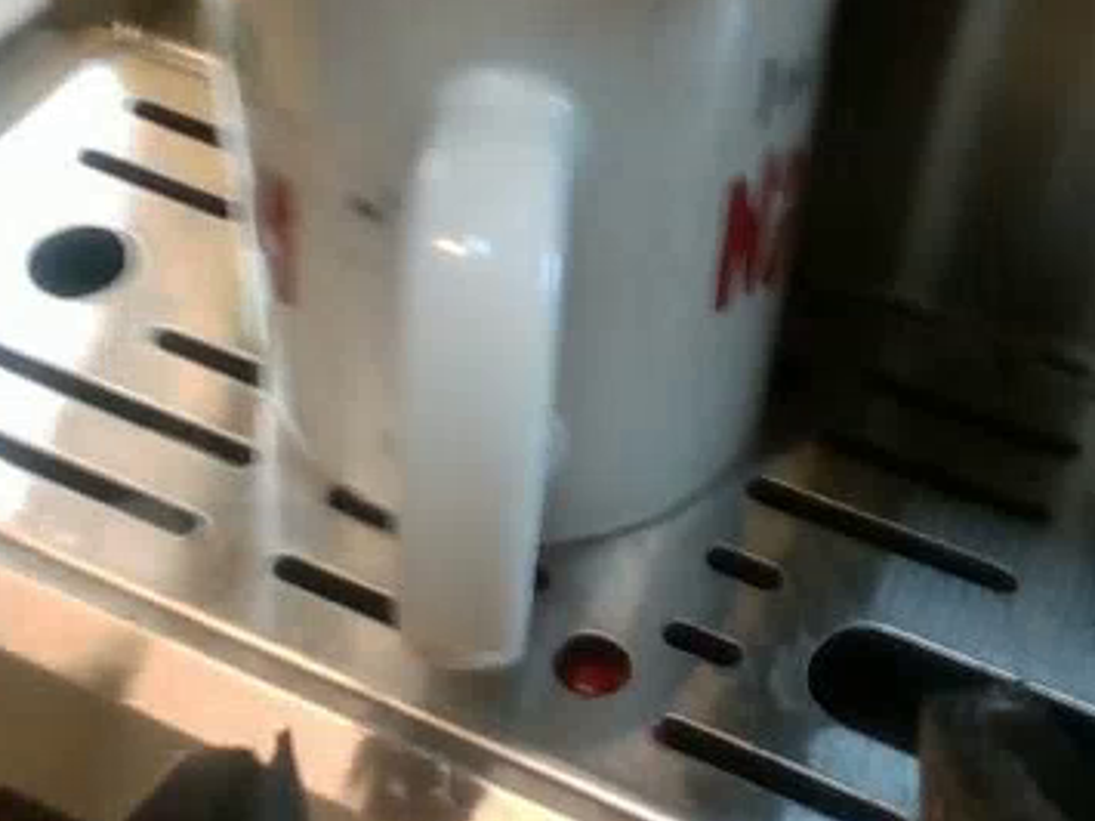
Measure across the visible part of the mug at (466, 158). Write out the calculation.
True size ~ 7.9 cm
Edge pixels: (247, 195), (816, 101)
Size in the image = sqrt((816 - 247)**2 + (195 - 101)**2) = 577 px
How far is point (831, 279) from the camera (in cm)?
33.1
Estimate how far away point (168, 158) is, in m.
0.346
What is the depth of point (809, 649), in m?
0.280
